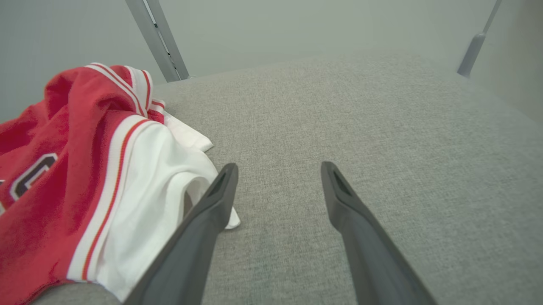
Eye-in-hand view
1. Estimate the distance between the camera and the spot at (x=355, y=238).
72 millimeters
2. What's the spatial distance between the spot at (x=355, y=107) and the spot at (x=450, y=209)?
124 millimeters
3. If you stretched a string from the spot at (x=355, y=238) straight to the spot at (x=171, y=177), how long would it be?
109 millimeters
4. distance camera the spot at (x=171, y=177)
131 millimeters
